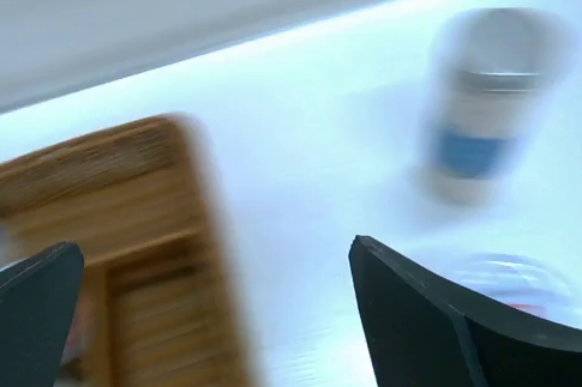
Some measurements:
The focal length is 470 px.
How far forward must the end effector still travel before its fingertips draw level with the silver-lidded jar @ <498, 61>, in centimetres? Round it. 15
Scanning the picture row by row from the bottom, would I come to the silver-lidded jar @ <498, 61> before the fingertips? no
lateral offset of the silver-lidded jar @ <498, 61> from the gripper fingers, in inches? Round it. 6 right
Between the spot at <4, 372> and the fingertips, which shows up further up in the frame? the fingertips
